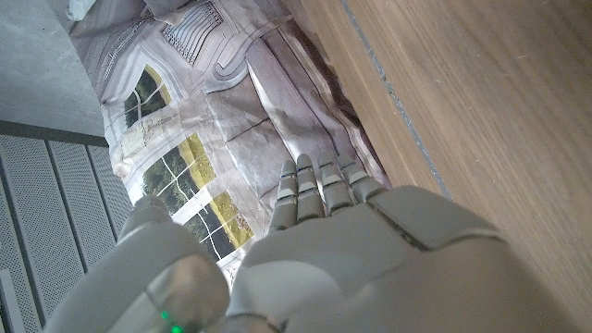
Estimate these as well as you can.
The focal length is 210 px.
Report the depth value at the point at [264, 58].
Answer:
It's 59.7 centimetres away.
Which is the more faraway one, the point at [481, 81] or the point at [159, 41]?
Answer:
I'd go with the point at [159, 41].
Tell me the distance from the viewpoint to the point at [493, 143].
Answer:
I'd estimate 17.6 centimetres.
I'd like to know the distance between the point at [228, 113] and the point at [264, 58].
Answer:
Estimated: 18.2 centimetres.
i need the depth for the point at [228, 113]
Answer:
63.2 centimetres, roughly.
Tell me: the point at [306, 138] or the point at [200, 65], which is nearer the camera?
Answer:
The point at [306, 138] is closer.
